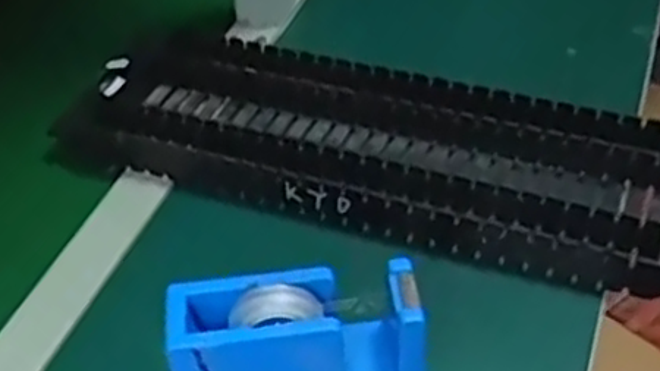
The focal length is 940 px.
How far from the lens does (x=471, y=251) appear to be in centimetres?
59.4

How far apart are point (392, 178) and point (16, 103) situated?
62.3 centimetres

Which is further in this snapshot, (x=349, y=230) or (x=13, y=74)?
(x=13, y=74)

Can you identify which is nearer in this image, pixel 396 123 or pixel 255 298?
pixel 255 298

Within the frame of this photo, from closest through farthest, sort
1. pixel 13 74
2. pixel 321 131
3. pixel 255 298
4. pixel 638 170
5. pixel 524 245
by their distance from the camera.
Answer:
1. pixel 255 298
2. pixel 524 245
3. pixel 638 170
4. pixel 321 131
5. pixel 13 74

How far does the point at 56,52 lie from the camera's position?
107.3 centimetres

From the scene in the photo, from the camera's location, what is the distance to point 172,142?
2.237 ft

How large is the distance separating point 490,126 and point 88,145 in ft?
0.943

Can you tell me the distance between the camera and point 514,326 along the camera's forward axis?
0.574 meters

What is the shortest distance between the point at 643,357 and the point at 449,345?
0.604m

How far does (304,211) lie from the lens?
62.7 centimetres

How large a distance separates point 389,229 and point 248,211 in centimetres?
9.9

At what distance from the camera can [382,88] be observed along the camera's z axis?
0.685 m

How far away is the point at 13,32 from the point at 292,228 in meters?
0.591

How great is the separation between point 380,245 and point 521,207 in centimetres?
9.4

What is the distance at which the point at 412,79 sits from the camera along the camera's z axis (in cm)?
69.3

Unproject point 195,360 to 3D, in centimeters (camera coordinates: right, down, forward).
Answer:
(-6.6, 8.6, 45.7)

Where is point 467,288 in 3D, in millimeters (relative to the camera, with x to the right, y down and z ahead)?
(84, 63, 572)

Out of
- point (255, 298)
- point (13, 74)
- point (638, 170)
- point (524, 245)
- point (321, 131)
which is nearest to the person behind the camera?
point (255, 298)

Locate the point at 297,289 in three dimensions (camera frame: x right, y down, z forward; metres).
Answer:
(-0.017, 0.053, 0.472)

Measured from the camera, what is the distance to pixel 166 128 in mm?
682

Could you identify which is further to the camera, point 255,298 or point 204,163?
point 204,163

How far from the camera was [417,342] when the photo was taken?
469 millimetres
